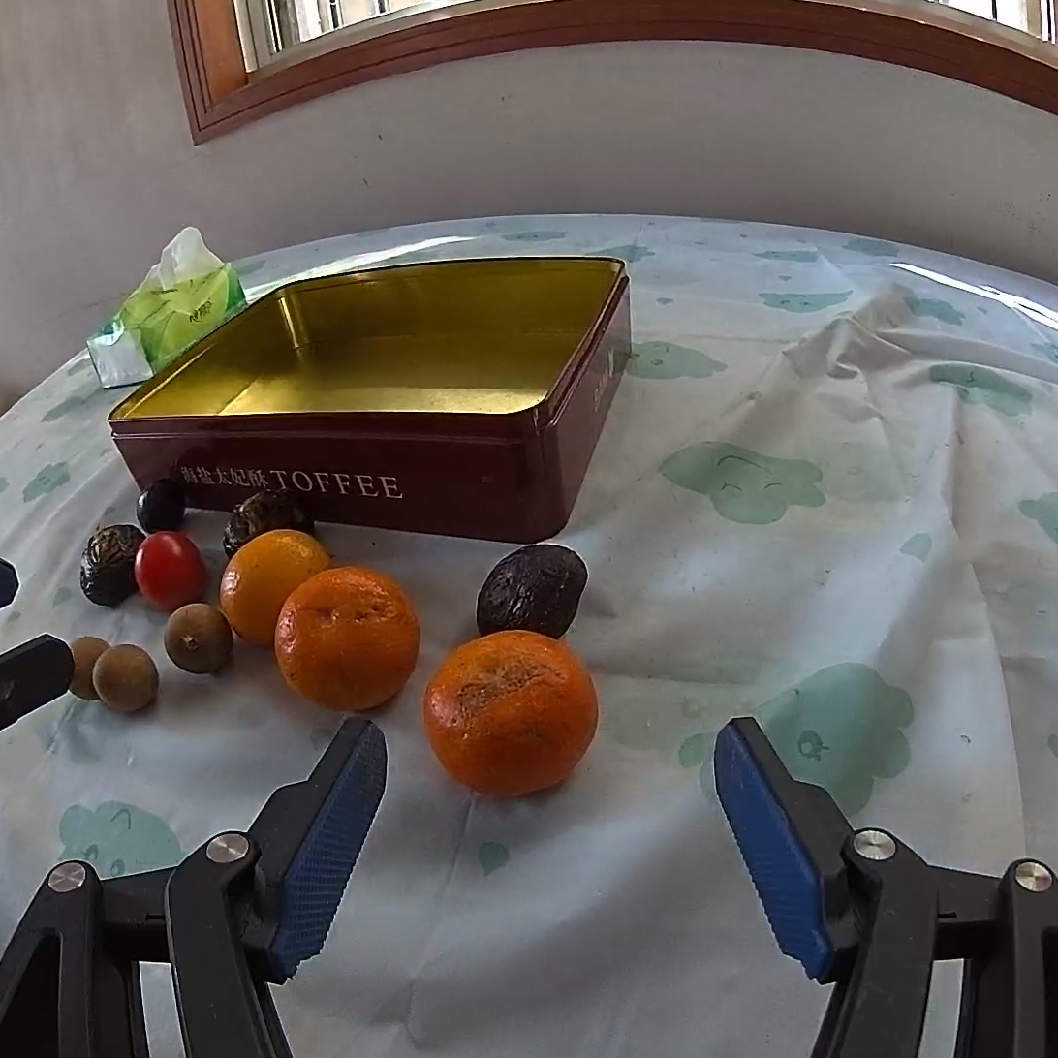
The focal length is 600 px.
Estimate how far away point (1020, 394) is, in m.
0.265
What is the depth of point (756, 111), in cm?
50.9
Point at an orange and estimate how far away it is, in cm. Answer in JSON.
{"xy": [508, 702], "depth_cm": 13.1}
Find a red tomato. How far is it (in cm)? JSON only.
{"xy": [169, 567], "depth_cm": 19.1}
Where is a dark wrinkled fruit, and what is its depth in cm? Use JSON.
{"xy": [535, 589], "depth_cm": 16.2}
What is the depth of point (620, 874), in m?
0.127
